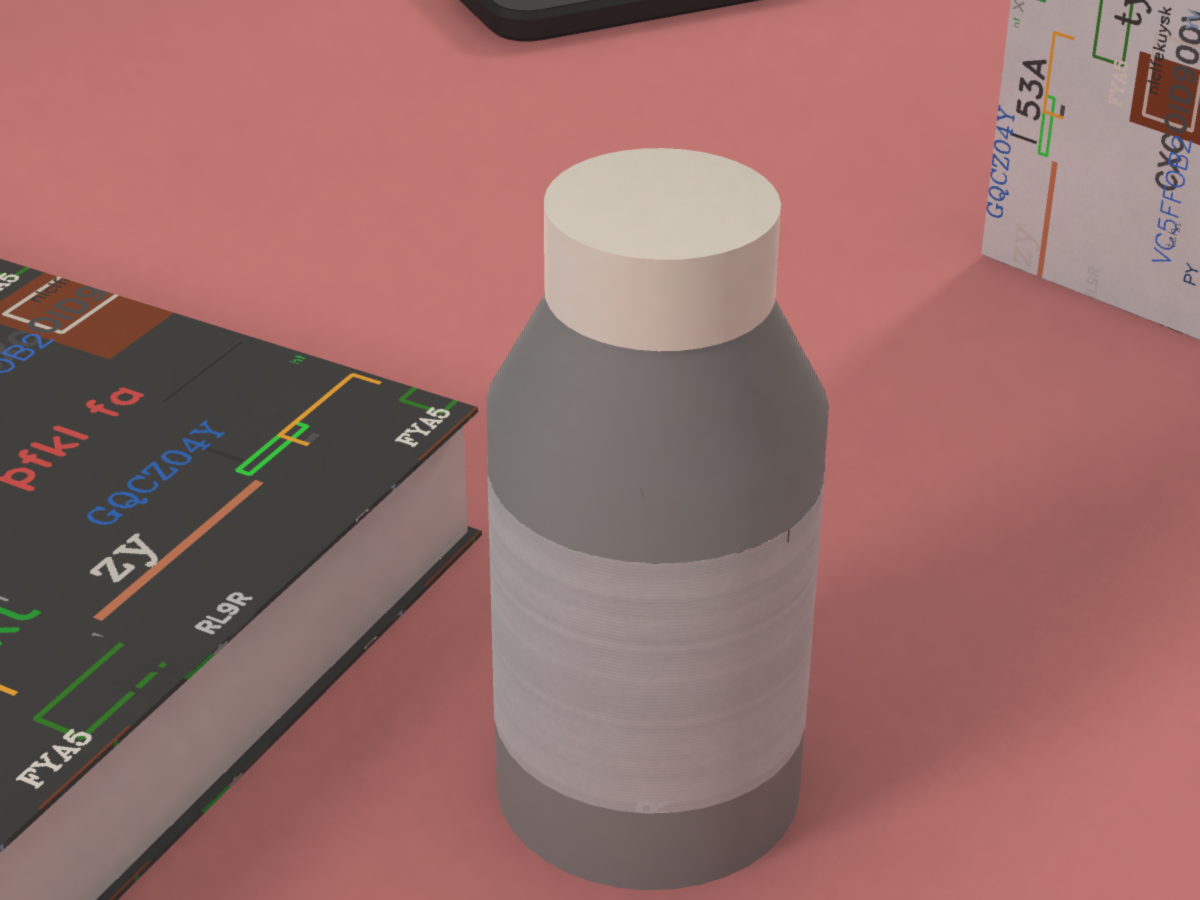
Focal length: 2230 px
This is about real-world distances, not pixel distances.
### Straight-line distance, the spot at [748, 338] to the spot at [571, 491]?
1 inch

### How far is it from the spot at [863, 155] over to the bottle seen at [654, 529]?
10 inches

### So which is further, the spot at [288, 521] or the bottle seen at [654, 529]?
the spot at [288, 521]

